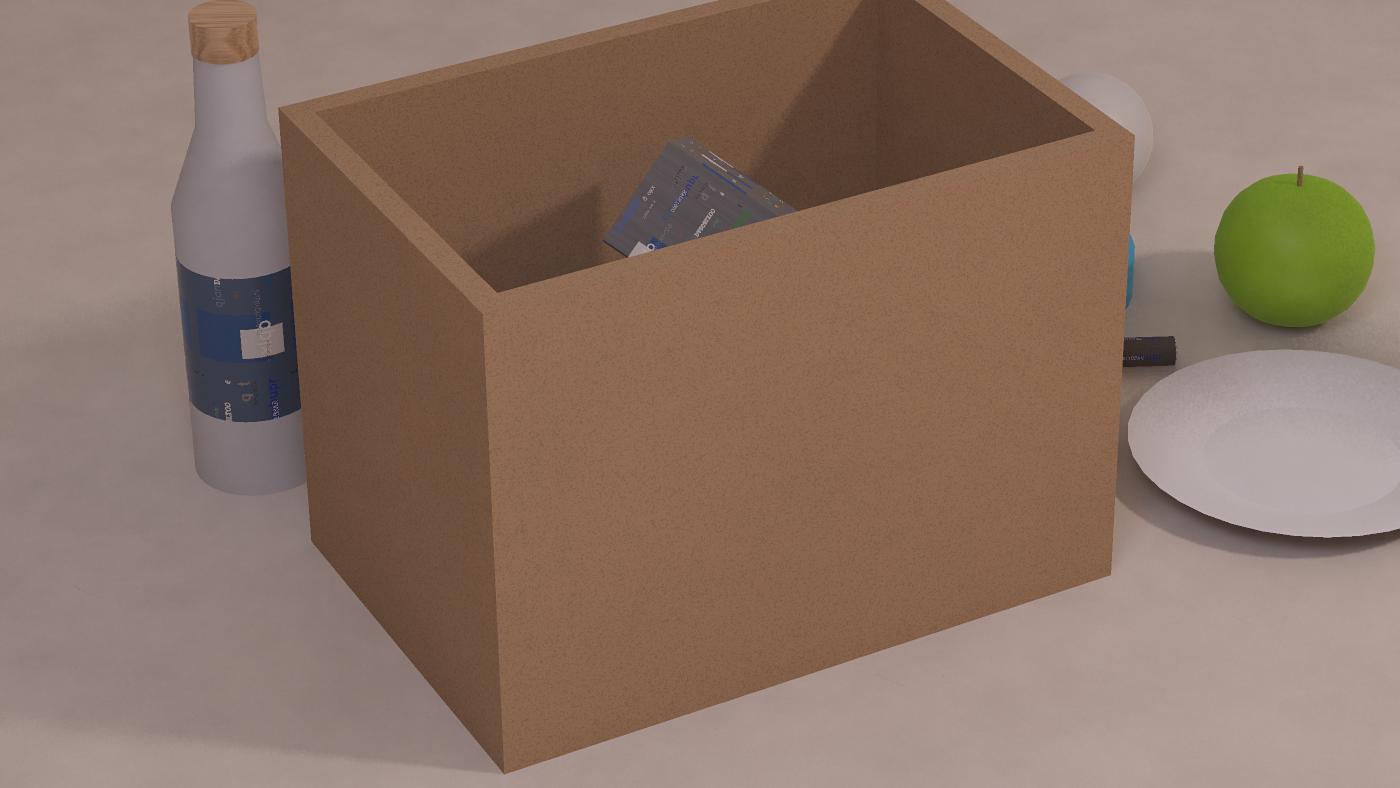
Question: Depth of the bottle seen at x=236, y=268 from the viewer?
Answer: Approximately 5.5 feet

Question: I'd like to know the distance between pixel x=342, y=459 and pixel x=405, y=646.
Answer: Approximately 0.3 feet

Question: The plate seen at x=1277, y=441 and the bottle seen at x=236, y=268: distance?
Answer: Approximately 1.6 feet

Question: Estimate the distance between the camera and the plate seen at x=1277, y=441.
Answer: Approximately 5.8 feet

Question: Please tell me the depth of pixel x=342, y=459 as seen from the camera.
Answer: Approximately 5.4 feet

